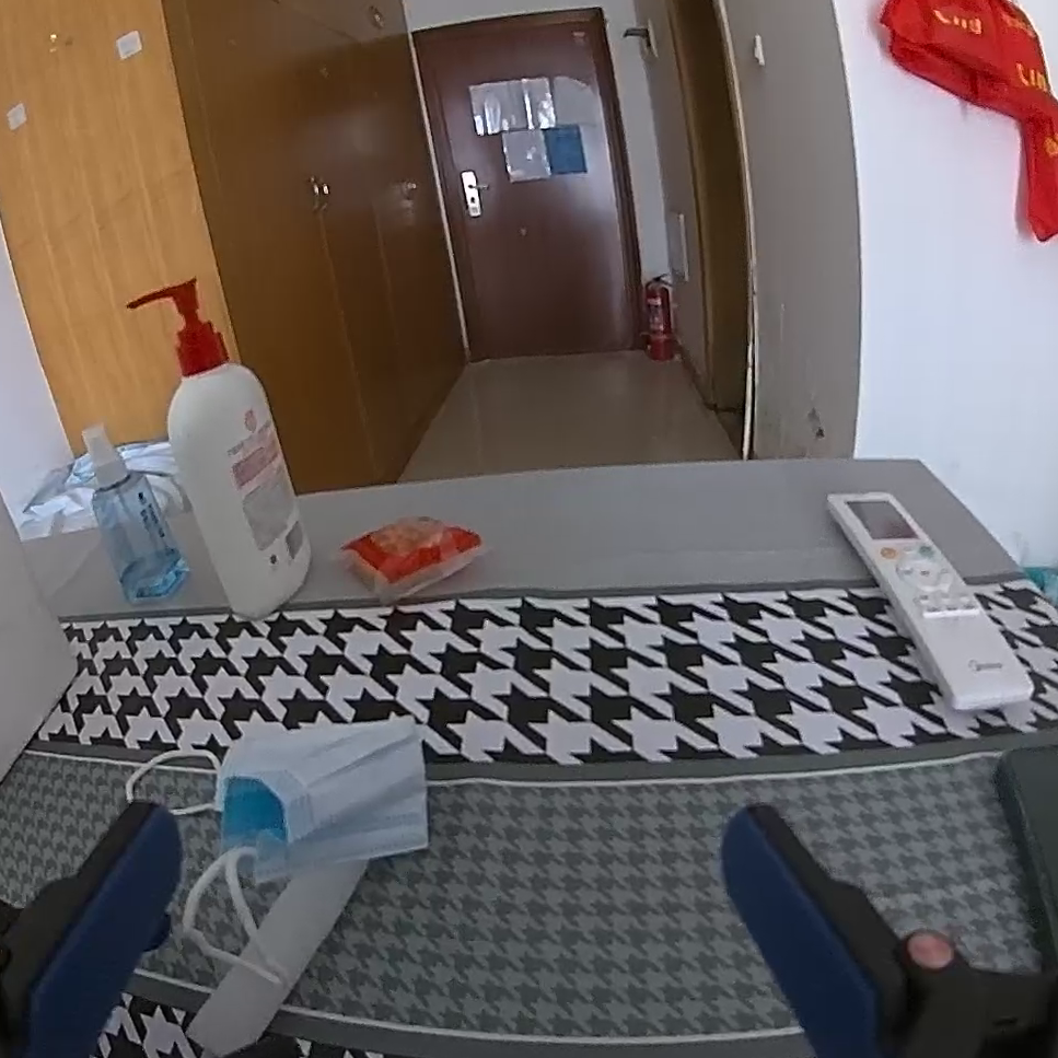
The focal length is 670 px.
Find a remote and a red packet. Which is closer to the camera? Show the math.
Remote: pixel (931, 594), depth ≈ 27.0 cm
Red packet: pixel (409, 553), depth ≈ 37.4 cm
Depths: 27.0 < 37.4
Closer: remote
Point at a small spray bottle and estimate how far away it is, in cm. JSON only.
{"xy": [125, 529], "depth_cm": 41.0}
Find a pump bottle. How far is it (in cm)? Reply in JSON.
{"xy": [235, 485], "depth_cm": 34.9}
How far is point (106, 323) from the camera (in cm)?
133.0
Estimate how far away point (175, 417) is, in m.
0.327
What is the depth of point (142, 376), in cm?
140.8
